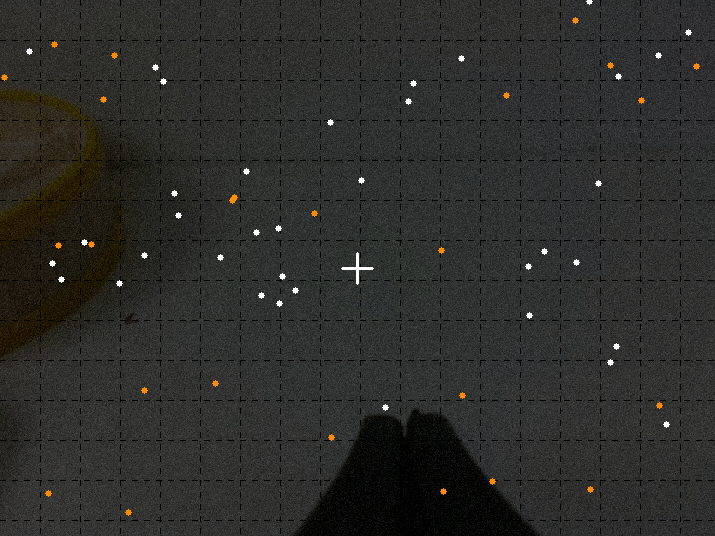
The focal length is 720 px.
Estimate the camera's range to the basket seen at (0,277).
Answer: Somewhere near 35.4 centimetres.
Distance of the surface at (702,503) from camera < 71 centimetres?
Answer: Yes.
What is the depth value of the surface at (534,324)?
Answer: I'd say 38.5 centimetres.
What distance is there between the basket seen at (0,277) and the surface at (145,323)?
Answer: Just about 7.6 centimetres.
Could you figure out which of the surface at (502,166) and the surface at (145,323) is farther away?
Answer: The surface at (502,166) sits farther back.
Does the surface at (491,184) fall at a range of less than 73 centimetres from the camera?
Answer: Yes.
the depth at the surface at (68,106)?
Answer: Somewhere near 46.8 centimetres.
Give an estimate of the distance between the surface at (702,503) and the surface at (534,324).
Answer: 12.3 centimetres
